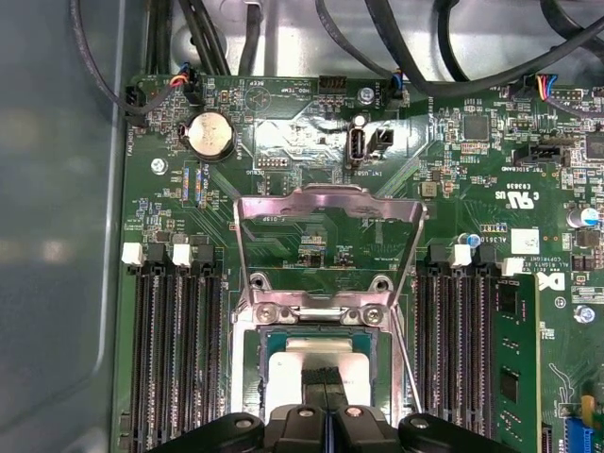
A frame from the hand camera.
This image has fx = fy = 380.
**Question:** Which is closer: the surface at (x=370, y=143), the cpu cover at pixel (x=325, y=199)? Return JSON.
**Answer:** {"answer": "cpu cover at pixel (x=325, y=199)"}

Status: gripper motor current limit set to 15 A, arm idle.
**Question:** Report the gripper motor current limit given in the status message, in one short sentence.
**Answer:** The gripper motor current limit is 15 A.

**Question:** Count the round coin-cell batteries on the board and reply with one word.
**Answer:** One

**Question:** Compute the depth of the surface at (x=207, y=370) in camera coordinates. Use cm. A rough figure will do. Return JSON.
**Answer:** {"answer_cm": 16}

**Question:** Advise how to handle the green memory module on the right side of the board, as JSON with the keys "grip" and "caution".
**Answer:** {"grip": "hold it by its edges", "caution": "avoid touching the chips and contacts, and guard against static discharge"}

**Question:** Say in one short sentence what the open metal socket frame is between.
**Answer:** The open metal socket frame is between two banks of dark memory slots.

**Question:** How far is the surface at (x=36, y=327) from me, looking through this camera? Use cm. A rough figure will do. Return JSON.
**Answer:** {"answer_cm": 12}

